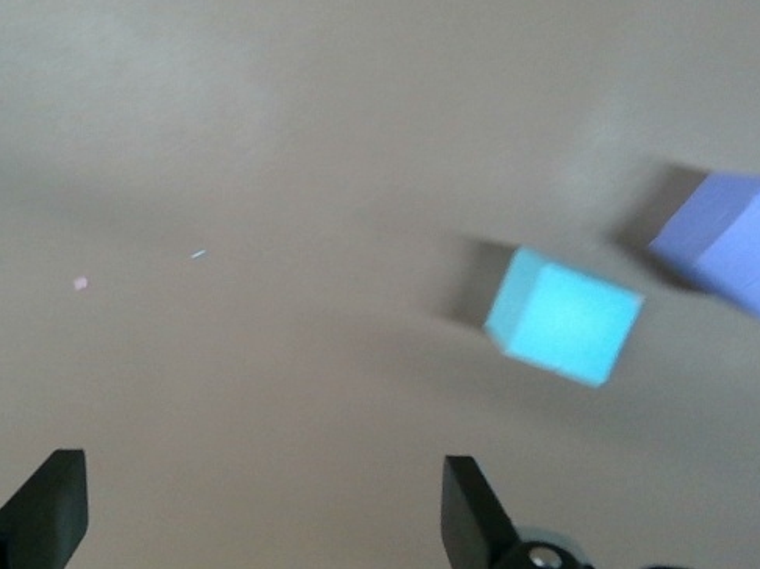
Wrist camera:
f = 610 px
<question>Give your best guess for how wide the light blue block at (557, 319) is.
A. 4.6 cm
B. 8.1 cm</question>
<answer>B</answer>
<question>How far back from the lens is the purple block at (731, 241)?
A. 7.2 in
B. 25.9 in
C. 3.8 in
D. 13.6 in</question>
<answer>D</answer>
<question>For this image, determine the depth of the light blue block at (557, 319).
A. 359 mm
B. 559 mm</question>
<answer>A</answer>
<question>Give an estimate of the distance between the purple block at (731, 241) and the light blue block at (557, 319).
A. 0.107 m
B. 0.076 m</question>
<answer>A</answer>
